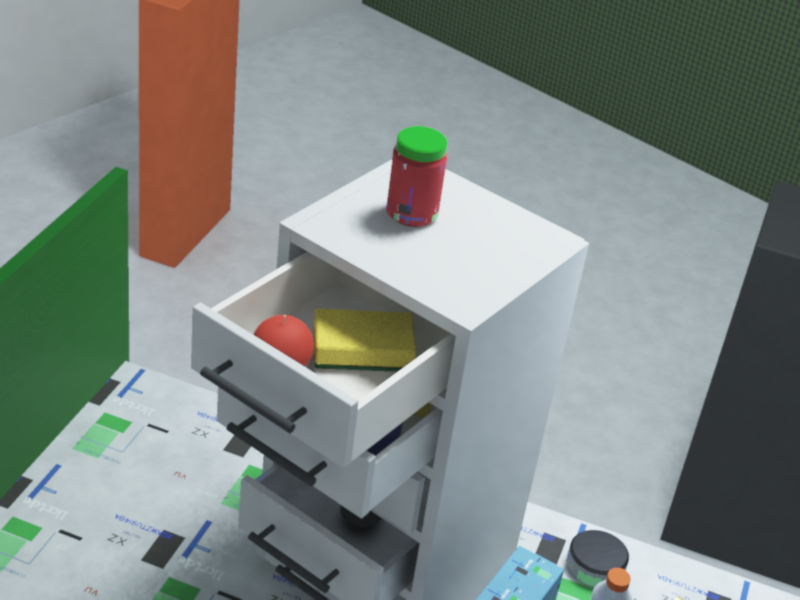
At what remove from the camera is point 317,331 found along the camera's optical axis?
1526 millimetres

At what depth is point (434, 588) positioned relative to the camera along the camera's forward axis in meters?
1.71

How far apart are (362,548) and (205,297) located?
7.078ft

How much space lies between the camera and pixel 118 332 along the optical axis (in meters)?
2.12

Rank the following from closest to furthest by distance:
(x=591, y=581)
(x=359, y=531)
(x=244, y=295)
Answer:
(x=244, y=295) < (x=359, y=531) < (x=591, y=581)

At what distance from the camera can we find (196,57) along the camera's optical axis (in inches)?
142.13

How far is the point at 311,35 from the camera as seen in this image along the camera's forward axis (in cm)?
518.1

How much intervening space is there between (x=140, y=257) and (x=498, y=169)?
1276 millimetres

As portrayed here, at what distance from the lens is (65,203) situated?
4.11 m

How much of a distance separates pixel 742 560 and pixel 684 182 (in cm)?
174.3

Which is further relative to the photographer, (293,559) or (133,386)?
(133,386)

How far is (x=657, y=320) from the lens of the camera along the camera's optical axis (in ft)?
13.04

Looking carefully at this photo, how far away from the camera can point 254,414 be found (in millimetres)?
1540

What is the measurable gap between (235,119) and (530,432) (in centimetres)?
307.6

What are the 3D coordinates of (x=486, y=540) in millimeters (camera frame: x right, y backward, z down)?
(113, -1786, 314)

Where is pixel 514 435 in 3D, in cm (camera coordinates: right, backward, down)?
(14.1, -168.9, 16.7)

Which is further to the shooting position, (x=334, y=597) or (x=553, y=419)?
(x=553, y=419)
